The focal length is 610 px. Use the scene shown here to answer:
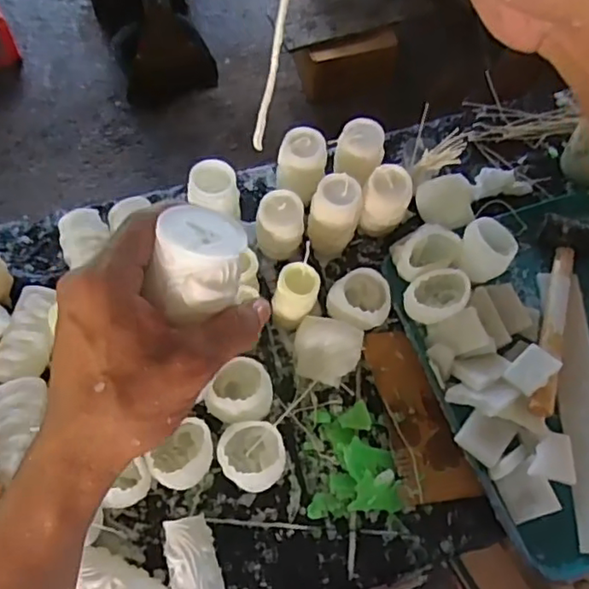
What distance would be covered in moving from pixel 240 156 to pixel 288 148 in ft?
4.637

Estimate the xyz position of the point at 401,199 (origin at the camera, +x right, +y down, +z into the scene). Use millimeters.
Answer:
(144, -128, 824)

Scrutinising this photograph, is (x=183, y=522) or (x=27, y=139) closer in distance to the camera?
(x=183, y=522)

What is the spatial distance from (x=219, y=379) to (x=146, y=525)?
0.187 m

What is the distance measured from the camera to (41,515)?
278 millimetres

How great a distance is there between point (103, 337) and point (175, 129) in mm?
1930

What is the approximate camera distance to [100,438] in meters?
0.283

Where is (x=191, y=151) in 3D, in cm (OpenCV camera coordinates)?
(-35.2, -48.9, 209.5)

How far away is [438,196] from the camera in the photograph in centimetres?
88.5

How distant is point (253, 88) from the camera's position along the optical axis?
2.203 meters

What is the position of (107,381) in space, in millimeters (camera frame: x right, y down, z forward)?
(-87, 40, 284)

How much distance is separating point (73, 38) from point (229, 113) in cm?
61.9

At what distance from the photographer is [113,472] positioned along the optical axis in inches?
11.57

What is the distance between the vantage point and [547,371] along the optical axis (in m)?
0.730

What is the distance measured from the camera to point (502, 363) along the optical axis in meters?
0.763

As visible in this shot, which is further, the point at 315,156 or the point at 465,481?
the point at 315,156

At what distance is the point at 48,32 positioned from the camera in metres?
2.275

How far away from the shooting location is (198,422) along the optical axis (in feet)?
2.271

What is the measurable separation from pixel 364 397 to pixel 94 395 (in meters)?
0.542

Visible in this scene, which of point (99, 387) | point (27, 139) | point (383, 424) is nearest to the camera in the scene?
point (99, 387)

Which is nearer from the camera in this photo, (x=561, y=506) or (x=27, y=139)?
(x=561, y=506)

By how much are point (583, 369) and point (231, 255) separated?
0.625m

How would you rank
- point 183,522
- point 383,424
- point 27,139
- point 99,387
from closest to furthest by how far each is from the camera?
point 99,387 < point 183,522 < point 383,424 < point 27,139
